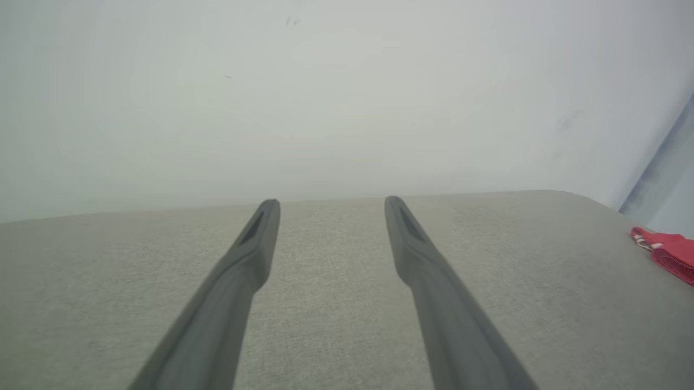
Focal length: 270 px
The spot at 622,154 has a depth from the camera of 82.1 centimeters.
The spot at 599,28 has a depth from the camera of 58.2 centimeters.
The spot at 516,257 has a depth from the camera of 32.2 centimeters.
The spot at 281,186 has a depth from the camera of 55.9 centimeters.
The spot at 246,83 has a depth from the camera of 45.4 centimeters.
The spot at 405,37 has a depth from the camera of 48.5 centimeters.
